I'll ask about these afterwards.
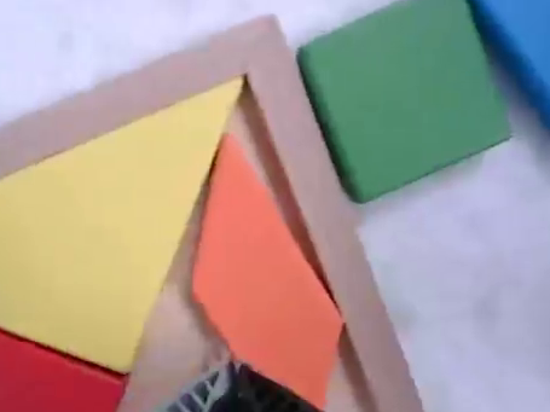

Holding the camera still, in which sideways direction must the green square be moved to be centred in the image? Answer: Left.
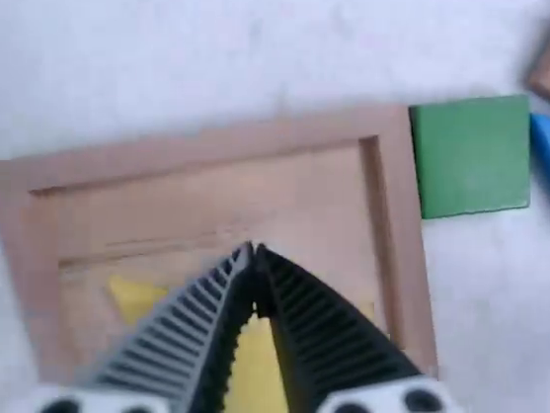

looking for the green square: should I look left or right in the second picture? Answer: Right.
